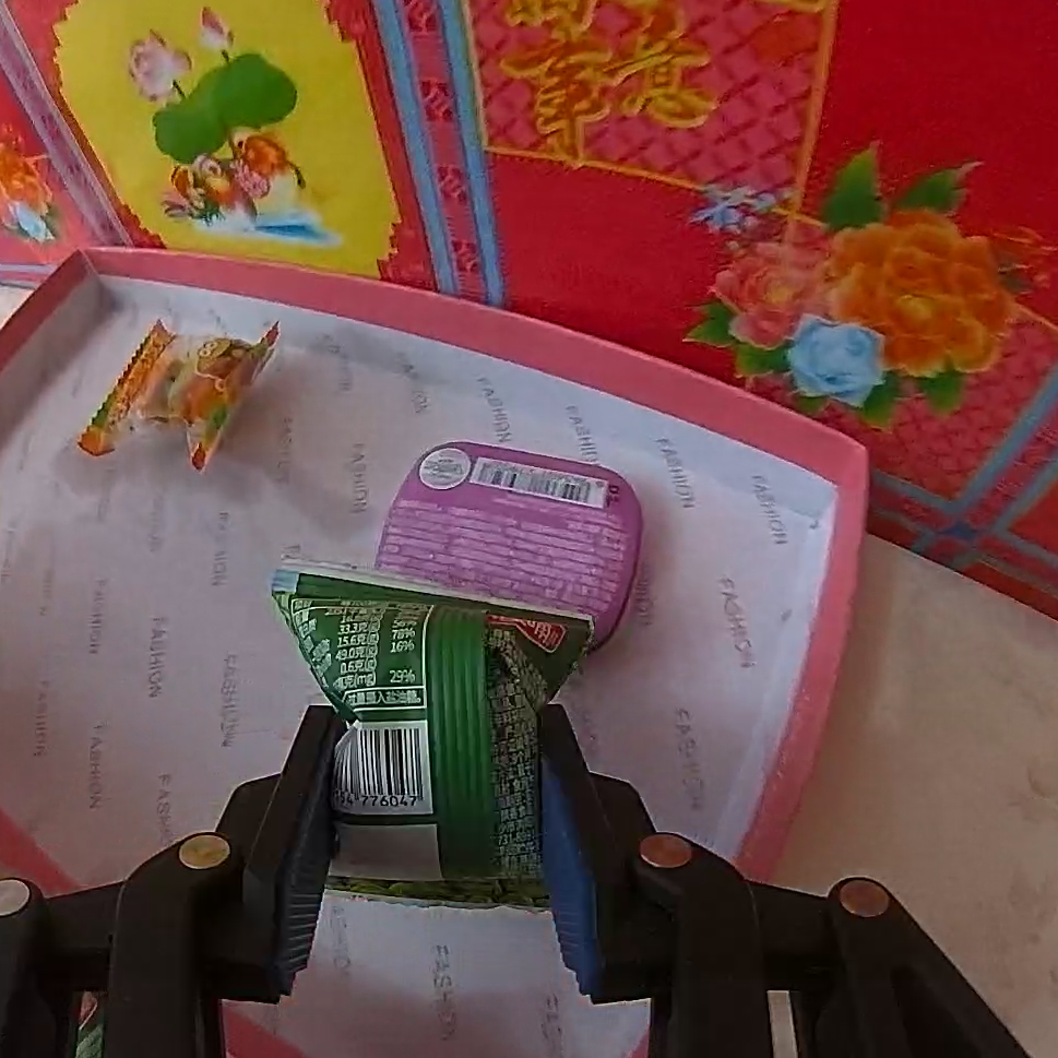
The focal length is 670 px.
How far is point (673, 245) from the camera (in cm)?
12.3
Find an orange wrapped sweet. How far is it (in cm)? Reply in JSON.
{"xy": [182, 388], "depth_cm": 18.1}
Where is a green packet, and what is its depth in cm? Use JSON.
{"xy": [450, 693], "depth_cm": 10.0}
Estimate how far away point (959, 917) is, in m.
0.105
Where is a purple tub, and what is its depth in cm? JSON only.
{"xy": [515, 530], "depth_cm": 14.9}
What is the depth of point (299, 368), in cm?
20.5
